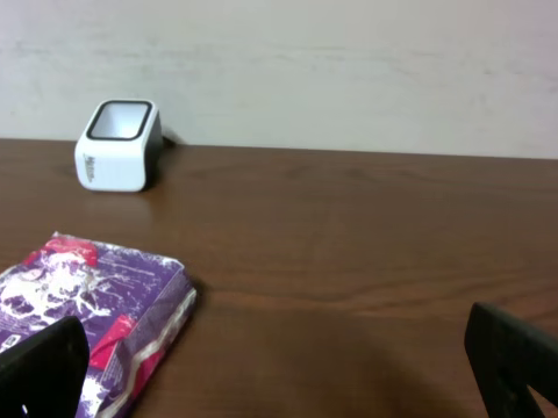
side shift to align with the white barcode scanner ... 18.3 cm left
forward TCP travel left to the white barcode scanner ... 37.8 cm
